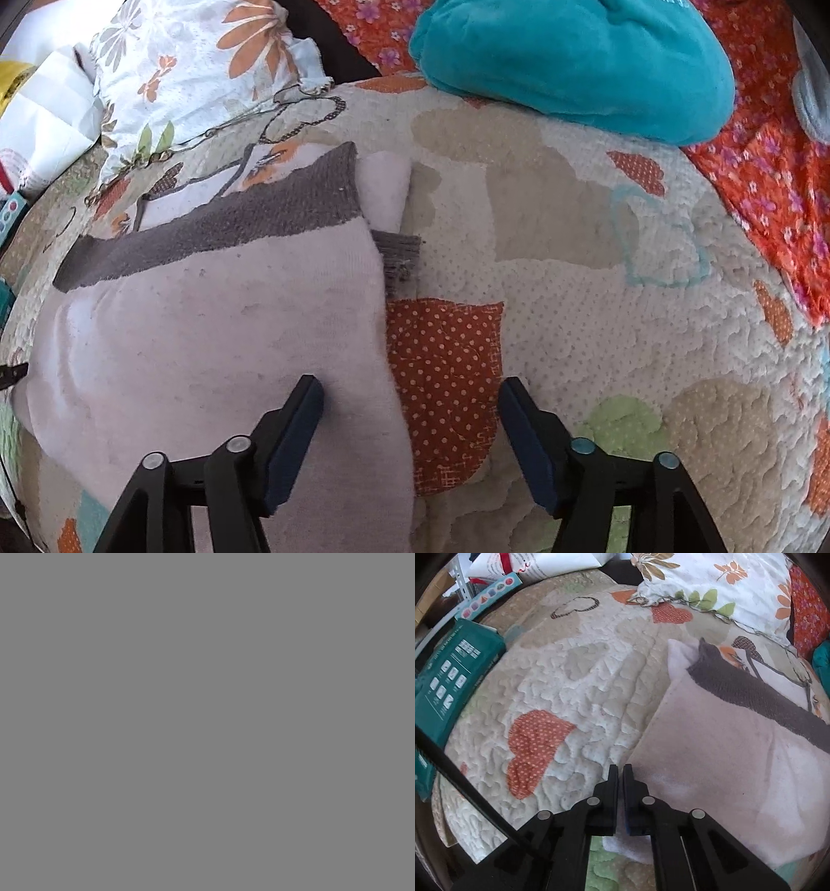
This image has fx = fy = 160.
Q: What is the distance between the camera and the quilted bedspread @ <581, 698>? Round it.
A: Looks like 16 cm.
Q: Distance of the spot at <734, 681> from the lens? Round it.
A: It's about 14 cm away.
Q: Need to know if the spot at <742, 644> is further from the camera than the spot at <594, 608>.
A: no
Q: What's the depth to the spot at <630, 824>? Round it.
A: Estimated at 7 cm.
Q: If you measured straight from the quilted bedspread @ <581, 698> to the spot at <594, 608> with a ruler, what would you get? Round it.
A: Somewhere around 23 cm.
